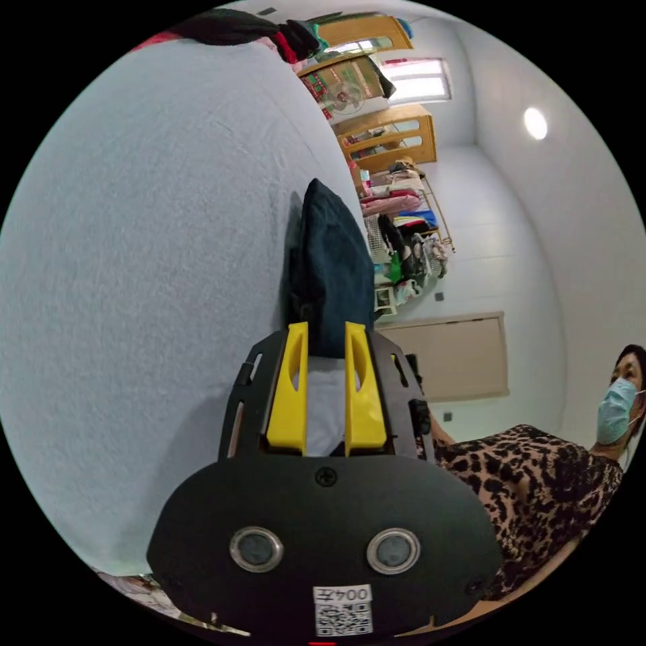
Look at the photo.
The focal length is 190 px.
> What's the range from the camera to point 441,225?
2163 millimetres
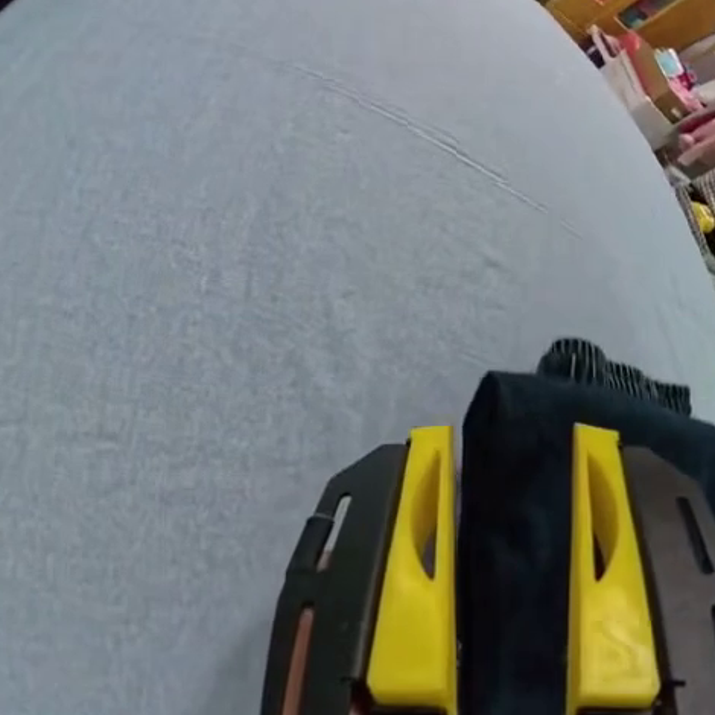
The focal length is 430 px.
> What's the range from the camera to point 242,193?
236 millimetres
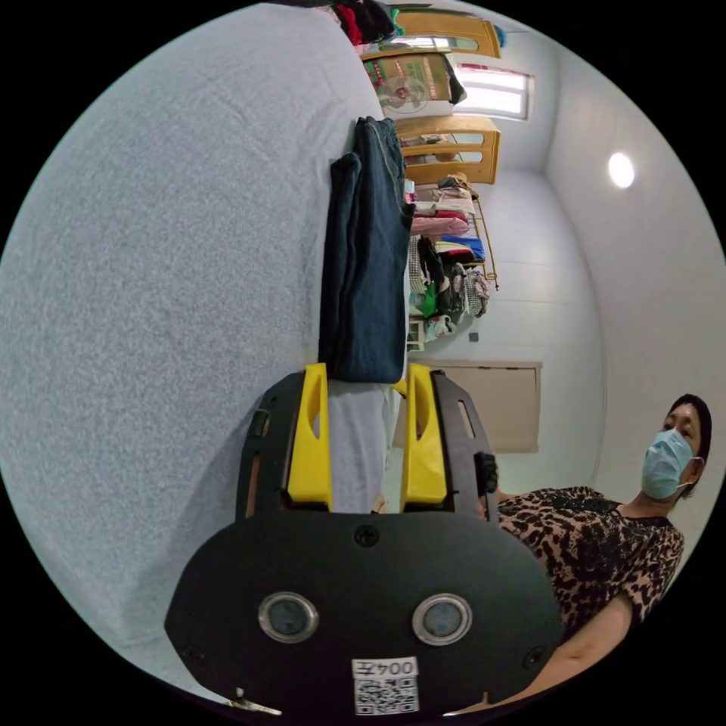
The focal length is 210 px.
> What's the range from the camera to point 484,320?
2218 millimetres
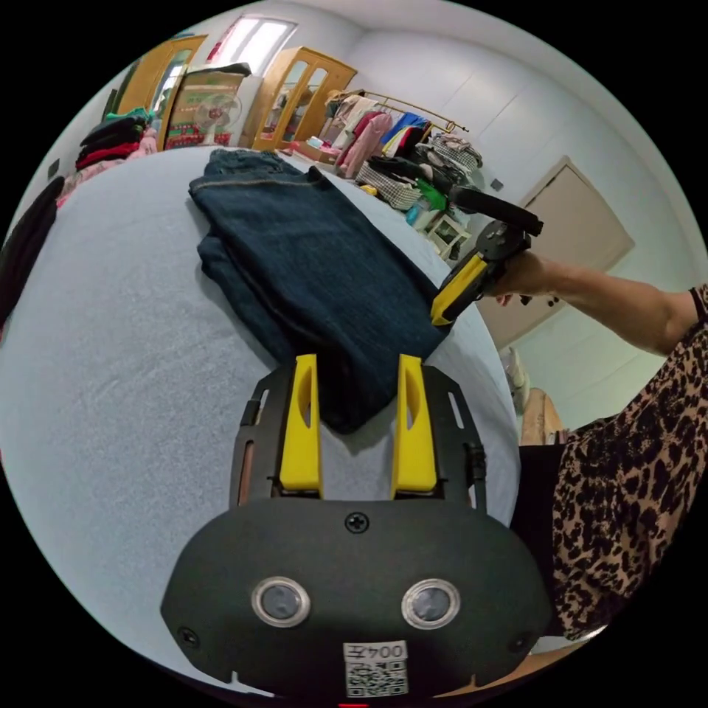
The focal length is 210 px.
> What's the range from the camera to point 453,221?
1477 millimetres
